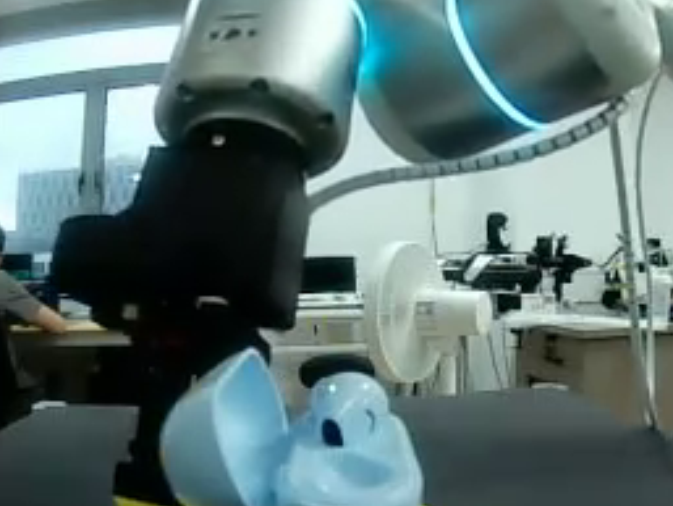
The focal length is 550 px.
Input: Is the camera more than 0.033 m away from the case at (318, 491)? Write 1 for yes and 0 for no.
Output: 1
Input: Determine whether the surface at (161, 486) is positioned at a distance of less than 0.09 m from the camera. Write 1 for yes and 0 for no.
Output: 0
Input: What's the distance from my viewpoint to the surface at (121, 95)? A rough figure will do.
Output: 2.92 m
Input: Estimate the distance between the camera and the surface at (30, 467). A rough figure will do.
Output: 0.40 m
Input: Please tell me the depth of the surface at (464, 313) as seen from the camera. A rough figure will do.
Output: 1.13 m
Input: How much farther than the surface at (441, 431) is the surface at (9, 203) from the camera? A rough figure will do.
Output: 2.33 m
